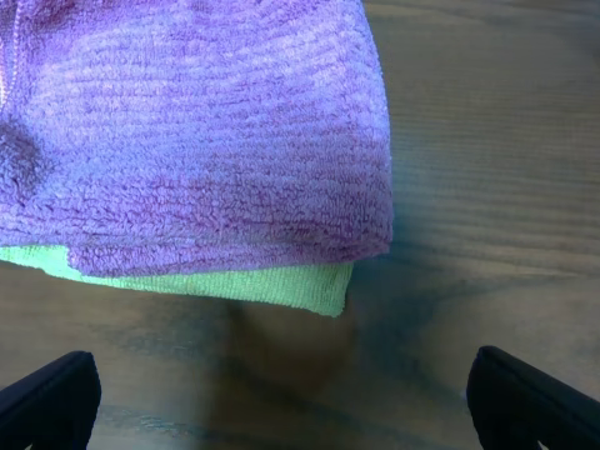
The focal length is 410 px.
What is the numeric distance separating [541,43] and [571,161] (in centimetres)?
9.6

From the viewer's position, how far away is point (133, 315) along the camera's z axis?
0.623 ft

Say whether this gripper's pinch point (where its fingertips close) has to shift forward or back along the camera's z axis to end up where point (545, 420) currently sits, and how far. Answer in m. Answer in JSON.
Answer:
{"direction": "back", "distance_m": 0.023}

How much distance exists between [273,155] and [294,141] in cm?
1.2

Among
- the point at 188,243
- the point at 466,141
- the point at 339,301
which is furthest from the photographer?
the point at 466,141

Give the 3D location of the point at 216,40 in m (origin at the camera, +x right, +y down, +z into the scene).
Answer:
(-0.038, -0.083, 0.181)

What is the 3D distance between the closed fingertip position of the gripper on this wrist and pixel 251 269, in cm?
6.5

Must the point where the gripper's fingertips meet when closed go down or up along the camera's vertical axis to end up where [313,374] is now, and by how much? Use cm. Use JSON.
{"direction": "down", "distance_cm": 3.3}

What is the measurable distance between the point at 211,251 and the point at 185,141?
0.147 ft

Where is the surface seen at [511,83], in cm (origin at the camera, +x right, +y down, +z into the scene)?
(13.3, -8.9, 26.3)

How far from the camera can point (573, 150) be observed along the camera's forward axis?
241mm

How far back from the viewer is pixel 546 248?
213 mm

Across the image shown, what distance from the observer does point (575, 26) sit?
0.944 feet

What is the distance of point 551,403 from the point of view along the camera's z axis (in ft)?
0.230

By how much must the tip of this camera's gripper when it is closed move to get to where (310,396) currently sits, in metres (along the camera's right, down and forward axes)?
(0.011, 0.041, 0.083)

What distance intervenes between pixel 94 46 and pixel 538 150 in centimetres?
23.9

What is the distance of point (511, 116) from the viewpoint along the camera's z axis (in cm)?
25.1

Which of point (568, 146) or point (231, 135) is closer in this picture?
point (231, 135)

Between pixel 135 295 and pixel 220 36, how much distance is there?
12.9 cm

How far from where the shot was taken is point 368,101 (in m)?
0.166

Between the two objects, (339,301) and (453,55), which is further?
(453,55)

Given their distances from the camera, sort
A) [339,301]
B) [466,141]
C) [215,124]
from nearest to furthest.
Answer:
[215,124] → [339,301] → [466,141]

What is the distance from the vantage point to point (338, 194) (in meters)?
0.143

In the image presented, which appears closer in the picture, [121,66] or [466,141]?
[121,66]

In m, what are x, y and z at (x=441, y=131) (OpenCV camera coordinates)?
(0.083, -0.055, 0.244)

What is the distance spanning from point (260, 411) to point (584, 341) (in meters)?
0.151

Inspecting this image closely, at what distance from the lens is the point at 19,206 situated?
11.7 cm
